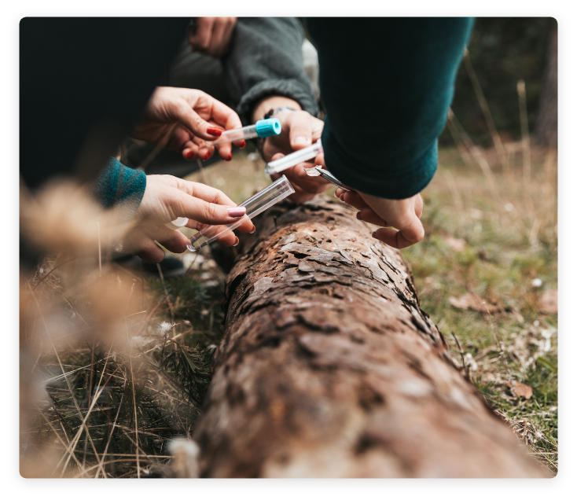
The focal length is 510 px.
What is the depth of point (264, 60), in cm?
69.3
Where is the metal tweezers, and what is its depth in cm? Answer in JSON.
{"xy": [328, 178], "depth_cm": 48.3}
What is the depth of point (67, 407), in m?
0.39
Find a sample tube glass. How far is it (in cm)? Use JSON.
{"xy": [251, 212], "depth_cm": 50.2}
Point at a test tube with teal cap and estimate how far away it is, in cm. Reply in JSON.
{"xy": [250, 131], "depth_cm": 55.5}
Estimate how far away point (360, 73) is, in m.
0.33
